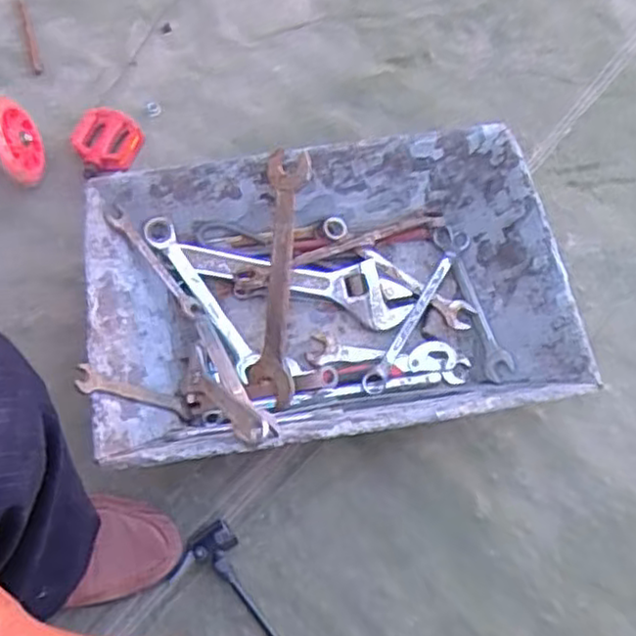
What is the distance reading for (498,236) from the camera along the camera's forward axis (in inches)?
30.52

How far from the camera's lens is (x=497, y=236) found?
30.56 inches

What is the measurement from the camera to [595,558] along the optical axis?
0.716m

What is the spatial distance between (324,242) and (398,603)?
38.9cm

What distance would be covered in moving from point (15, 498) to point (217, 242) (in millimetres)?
519

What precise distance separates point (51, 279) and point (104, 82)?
0.309m

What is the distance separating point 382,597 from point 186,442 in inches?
9.69

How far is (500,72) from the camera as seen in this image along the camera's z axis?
35.88 inches

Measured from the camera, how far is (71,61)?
957 mm

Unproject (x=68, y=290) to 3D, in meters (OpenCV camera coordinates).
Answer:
(-0.296, -0.033, 0.815)

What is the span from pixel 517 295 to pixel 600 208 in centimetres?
19.7

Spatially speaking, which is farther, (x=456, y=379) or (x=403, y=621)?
(x=456, y=379)

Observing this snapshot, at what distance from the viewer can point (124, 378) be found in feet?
2.288

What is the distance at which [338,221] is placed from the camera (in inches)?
31.89

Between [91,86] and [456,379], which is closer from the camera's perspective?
[456,379]

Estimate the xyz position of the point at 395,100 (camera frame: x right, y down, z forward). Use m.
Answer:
(0.100, -0.281, 0.896)

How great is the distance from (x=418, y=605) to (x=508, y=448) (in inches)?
7.17

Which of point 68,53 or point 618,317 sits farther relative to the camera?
point 68,53

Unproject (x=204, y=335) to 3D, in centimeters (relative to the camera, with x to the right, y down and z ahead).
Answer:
(-12.4, 1.8, 76.4)

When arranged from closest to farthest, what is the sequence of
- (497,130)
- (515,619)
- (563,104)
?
(515,619) < (497,130) < (563,104)

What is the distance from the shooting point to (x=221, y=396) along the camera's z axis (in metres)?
0.687

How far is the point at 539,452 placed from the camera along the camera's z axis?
0.755 metres

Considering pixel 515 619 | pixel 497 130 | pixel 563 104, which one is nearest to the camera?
pixel 515 619
